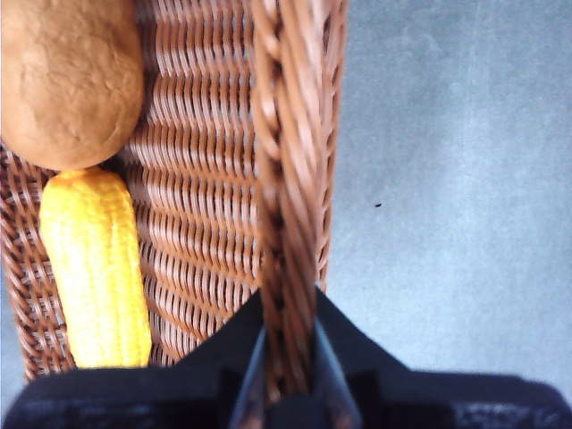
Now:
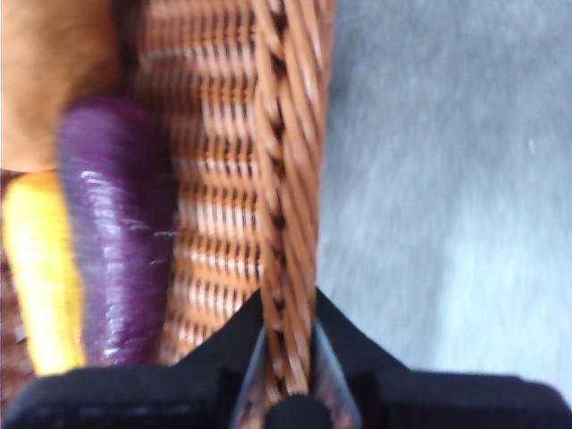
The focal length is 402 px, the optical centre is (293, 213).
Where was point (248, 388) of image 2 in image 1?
on the gripper
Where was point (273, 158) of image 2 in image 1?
moved
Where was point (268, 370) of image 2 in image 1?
on the gripper
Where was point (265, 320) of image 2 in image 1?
on the gripper
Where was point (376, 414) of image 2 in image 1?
on the gripper
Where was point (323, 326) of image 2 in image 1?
on the gripper
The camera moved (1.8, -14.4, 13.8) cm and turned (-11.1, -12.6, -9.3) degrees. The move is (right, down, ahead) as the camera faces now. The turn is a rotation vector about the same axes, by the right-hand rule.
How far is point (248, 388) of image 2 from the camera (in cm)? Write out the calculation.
In image 1: it moves with the camera, so can't triangulate
Depth by eye ≈ 6.6 cm
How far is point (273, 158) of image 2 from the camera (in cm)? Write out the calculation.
In image 1: it moved, so can't triangulate
Depth by eye ≈ 9.8 cm
